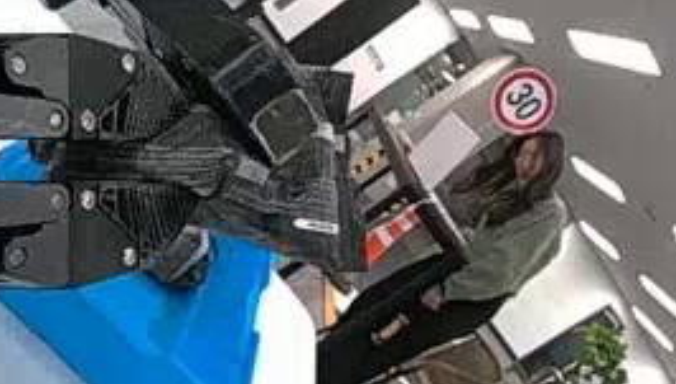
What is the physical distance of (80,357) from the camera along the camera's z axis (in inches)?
15.14

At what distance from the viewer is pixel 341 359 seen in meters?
2.246

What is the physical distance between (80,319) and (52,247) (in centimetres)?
23.9

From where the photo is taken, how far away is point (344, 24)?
7.086 meters

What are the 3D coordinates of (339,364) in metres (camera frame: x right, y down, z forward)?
(0.009, 0.687, 2.250)

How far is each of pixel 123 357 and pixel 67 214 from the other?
253mm

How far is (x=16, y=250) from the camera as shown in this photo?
0.143 meters

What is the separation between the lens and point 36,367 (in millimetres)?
371

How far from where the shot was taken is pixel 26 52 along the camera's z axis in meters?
0.143

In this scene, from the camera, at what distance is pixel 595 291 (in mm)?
8027

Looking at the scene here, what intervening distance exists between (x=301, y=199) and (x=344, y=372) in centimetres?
215.7

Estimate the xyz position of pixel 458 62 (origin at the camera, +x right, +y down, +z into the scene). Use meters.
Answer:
(1.676, -1.800, 7.470)

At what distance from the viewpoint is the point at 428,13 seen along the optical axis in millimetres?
7258

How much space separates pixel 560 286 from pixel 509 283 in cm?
656.9

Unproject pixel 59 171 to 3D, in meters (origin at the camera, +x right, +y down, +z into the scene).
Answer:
(-0.086, -0.007, 0.175)

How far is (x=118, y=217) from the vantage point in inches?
6.78
